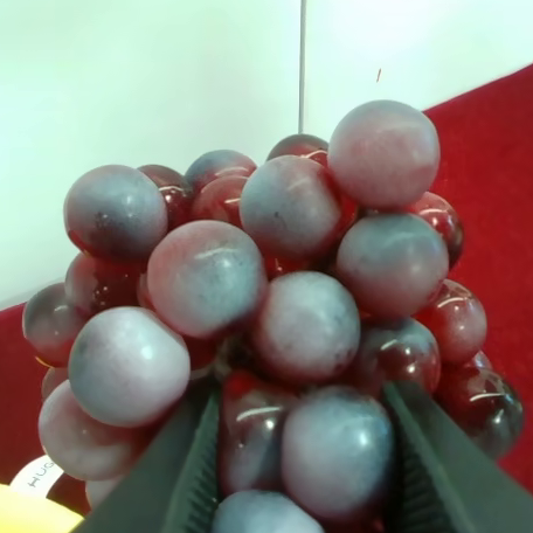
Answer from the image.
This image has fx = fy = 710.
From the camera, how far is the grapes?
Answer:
110 millimetres.
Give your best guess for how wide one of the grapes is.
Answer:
16 millimetres.
